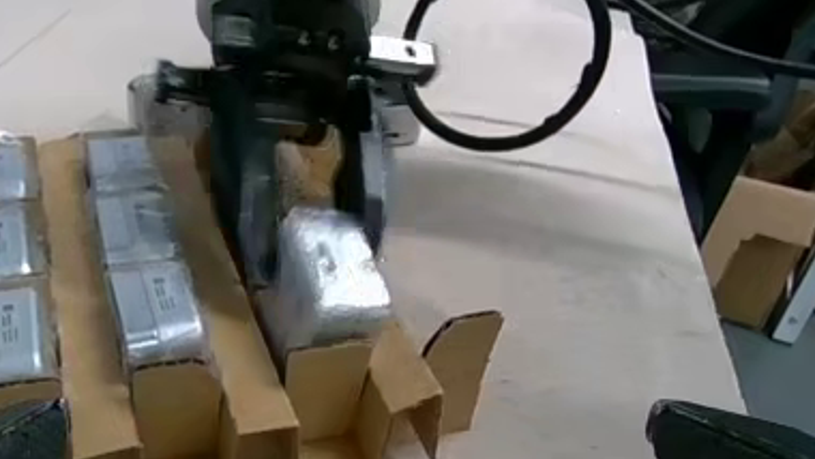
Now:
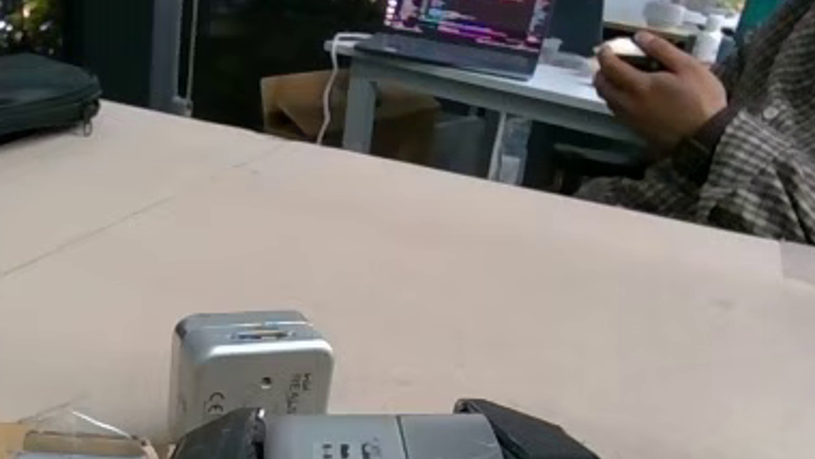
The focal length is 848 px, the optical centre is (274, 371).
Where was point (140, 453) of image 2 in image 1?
[140, 133]
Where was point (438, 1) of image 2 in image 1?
out of view
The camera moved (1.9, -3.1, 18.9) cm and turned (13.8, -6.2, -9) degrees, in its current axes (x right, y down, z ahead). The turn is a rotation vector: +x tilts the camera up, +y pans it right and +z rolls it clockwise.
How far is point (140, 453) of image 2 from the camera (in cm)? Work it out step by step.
Same point in image 1: (140, 133)
Lens distortion: small
Without the rotation = (140, 133) rotated by (-13.8, 6.2, 9) degrees = (258, 334)
Shift in y = 334 - 453 = -119 px
Pixels from centre = 334 - 371 = -37 px
Depth = (focal length · move down - pixels from centre · move ahead) / shift = (848 · (-3.1) - (-37) · 18.9) / (-119) = (-2628.8 - (-699.3)) / (-119) = -1929.5 / (-119) = 16.2 cm
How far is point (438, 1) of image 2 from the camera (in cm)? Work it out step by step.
Same point in image 1: out of view, so can't triangulate
Depth ≈ 136.2 cm
